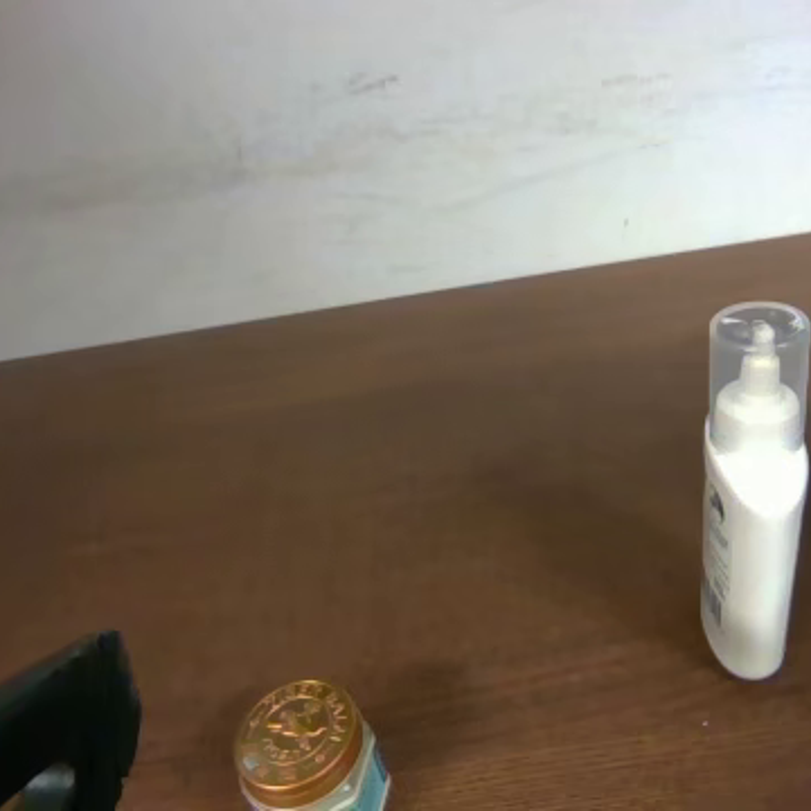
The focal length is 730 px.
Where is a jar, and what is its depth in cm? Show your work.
Location: (305, 746)
Edges: (235, 745), (375, 745)
Size in the image = 375 - 235 = 140 px
True size ≈ 4.3 cm
Distance from the camera = focal length * true size / size in the image = 730 * 4.3 / 140 = 22.4 cm
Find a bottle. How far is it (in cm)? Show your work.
Location: (755, 458)
Edges: (706, 490), (805, 493)
Size in the image = sqrt((805 - 706)^2 + (493 - 490)^2) = 99 px
True size ≈ 3.0 cm
Distance from the camera = focal length * true size / size in the image = 730 * 3.0 / 99 = 22.1 cm
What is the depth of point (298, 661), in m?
0.313
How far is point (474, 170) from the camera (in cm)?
57.9
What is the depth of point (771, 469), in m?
0.225
